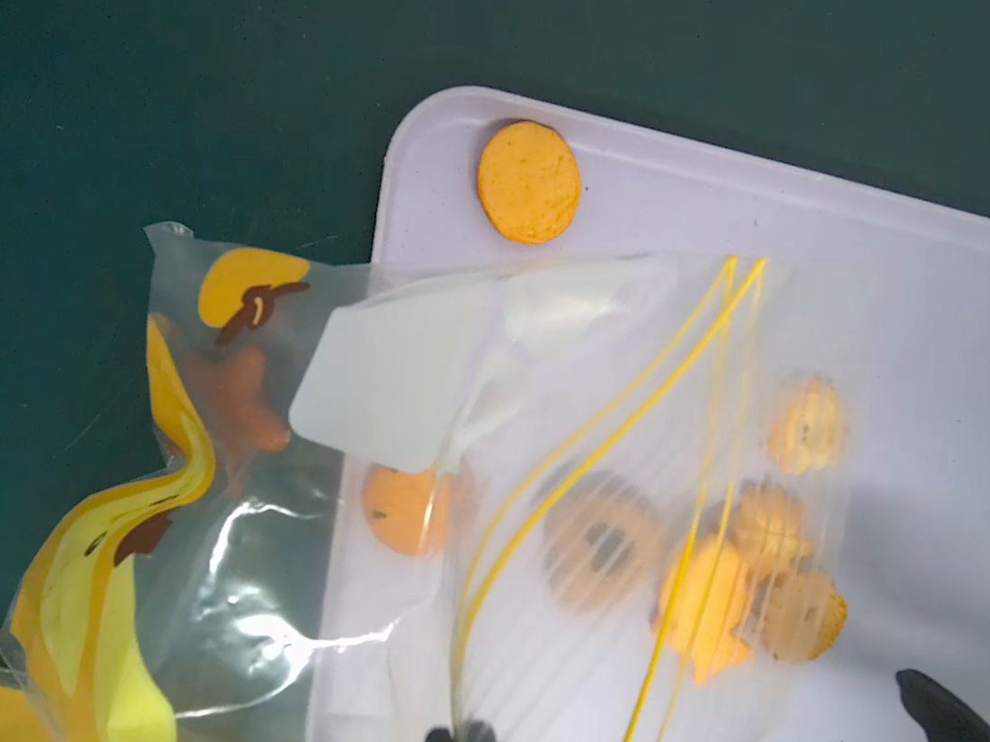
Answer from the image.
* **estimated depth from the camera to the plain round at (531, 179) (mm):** 238
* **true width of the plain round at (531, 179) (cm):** 4
